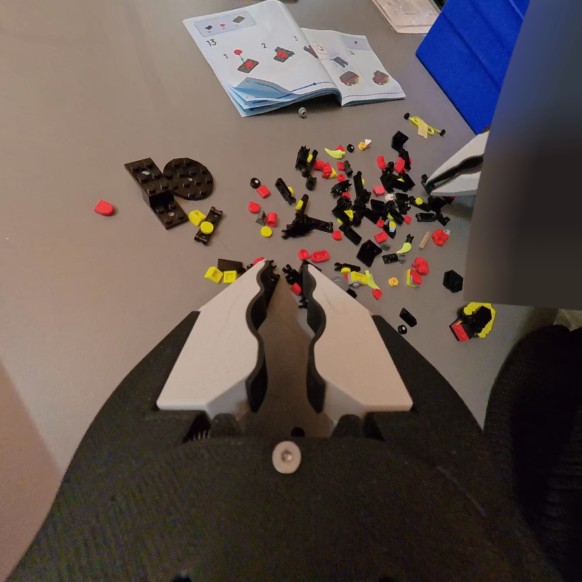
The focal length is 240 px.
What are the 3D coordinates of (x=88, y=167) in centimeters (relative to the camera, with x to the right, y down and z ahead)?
(-12.2, -7.5, 14.7)

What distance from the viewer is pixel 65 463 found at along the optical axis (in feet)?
0.350

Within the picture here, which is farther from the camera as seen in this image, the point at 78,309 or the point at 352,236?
the point at 352,236

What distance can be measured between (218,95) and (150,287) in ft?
0.572

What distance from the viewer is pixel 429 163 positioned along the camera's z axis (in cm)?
31.2

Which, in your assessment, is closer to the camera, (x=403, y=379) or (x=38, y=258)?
(x=403, y=379)

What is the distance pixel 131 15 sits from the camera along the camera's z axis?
0.193 metres

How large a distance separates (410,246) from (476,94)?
330 mm

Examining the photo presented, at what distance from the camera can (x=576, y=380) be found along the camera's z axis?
20.8 cm

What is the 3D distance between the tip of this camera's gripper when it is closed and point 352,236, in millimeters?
85

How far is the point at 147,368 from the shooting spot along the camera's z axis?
73mm

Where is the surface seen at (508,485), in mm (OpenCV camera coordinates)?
(161, 144, 181)

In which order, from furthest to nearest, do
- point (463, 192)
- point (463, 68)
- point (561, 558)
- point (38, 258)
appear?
point (463, 68), point (463, 192), point (561, 558), point (38, 258)

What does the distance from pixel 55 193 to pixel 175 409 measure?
15.1 centimetres

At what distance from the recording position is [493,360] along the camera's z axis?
9.68 inches

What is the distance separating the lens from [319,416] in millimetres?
158

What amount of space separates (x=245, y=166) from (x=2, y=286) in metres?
0.160

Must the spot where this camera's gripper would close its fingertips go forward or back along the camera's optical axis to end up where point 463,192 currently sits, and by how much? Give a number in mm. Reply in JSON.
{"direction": "forward", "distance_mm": 91}

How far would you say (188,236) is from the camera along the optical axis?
15.9 cm

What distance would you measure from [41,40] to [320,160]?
20.7 centimetres

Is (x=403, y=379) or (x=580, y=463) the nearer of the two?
(x=403, y=379)

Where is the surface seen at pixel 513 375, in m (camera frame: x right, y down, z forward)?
(0.212, 0.080, 0.232)

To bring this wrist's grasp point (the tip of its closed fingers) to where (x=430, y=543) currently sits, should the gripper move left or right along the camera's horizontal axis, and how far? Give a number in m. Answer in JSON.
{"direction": "right", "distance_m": 0.023}

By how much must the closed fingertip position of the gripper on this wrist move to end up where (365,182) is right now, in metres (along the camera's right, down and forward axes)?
(0.076, -0.096, 0.096)

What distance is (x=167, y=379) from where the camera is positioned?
70 mm

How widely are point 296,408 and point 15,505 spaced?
5.00 inches

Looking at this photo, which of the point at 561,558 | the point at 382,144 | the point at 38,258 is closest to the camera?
the point at 38,258
